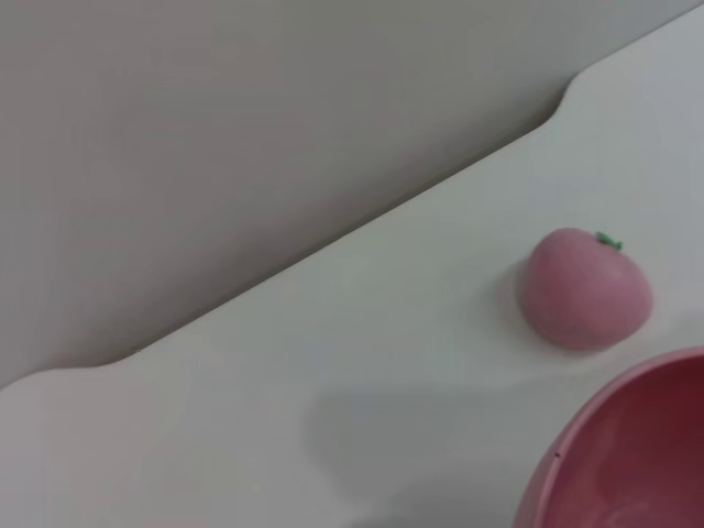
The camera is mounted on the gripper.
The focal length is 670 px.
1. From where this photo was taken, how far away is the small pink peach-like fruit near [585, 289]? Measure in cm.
roughly 32.7 centimeters
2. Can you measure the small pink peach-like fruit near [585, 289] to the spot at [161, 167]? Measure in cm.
roughly 21.8 centimeters
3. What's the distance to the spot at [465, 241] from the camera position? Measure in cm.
roughly 40.3 centimeters
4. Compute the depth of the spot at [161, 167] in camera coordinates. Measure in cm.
roughly 33.8 centimeters
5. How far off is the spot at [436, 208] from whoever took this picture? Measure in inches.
roughly 16.6 inches
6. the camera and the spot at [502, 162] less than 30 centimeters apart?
no
